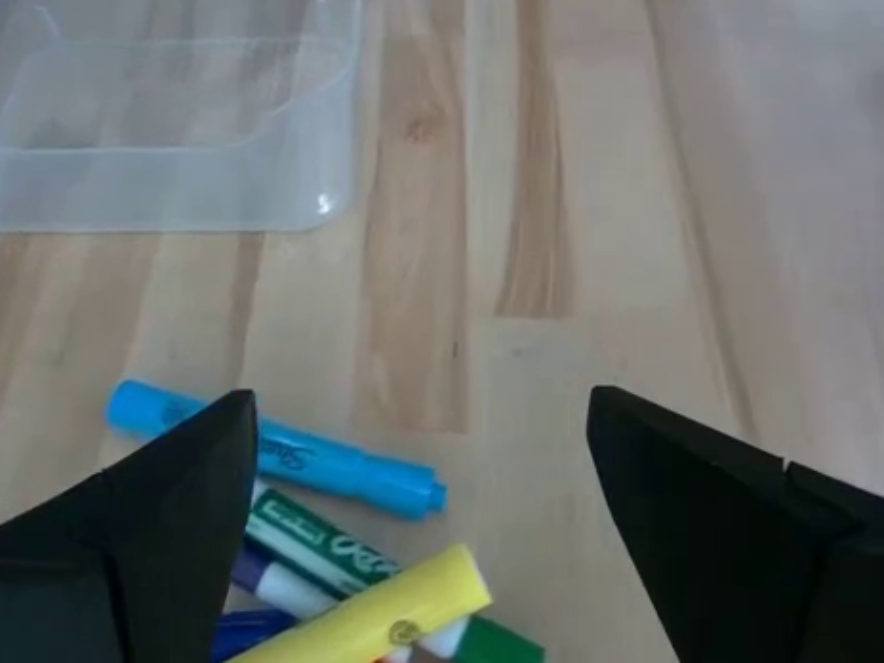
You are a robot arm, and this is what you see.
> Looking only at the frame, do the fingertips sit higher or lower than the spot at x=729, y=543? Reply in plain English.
In the frame, the fingertips appear higher than the spot at x=729, y=543.
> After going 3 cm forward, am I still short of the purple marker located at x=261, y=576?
yes
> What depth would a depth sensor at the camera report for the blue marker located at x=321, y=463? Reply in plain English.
20.6 cm, roughly.
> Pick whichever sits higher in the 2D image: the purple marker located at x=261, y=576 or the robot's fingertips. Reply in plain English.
In the 2D image, the robot's fingertips appear higher than the purple marker located at x=261, y=576.
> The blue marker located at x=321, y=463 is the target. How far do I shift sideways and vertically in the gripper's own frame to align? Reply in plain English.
In the end effector's frame, pointing the fingers straight at the blue marker located at x=321, y=463 calls for a shift of 3.0 cm to the left and 6.2 cm down.
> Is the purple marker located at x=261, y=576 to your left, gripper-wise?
yes
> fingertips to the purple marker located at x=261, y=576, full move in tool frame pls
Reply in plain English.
Go 4.8 cm to the left, 8.9 cm down and 5.7 cm forward.
